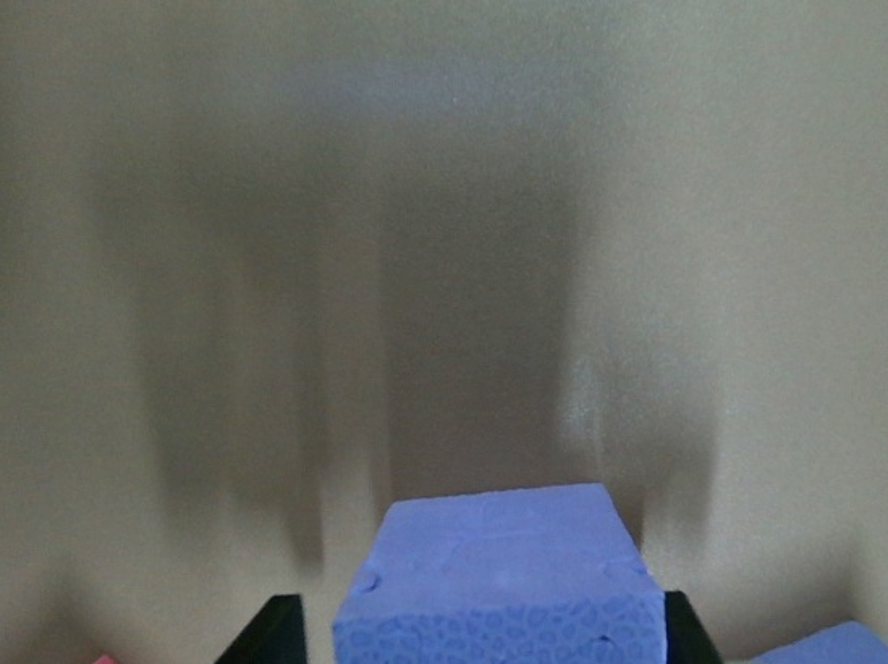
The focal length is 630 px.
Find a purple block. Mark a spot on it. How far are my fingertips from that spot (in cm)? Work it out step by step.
Where the fingertips would meet: pixel (480, 605), depth ~ 16.4 cm
Purple block: pixel (502, 617), depth ~ 11.0 cm
Forward = object depth - fingertip depth = 11.0 - 16.4 = -5.4 cm
Right of the fingertips ~ 0.7 cm
Down from the fingertips ~ -1.7 cm
Distance = sqrt(forward**2 + right**2 + down**2) = sqrt((-5.4)**2 + 0.7**2 + (-1.7)**2) = 5.7 cm
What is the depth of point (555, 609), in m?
0.11
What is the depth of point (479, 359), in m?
0.17
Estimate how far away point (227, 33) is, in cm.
15.4
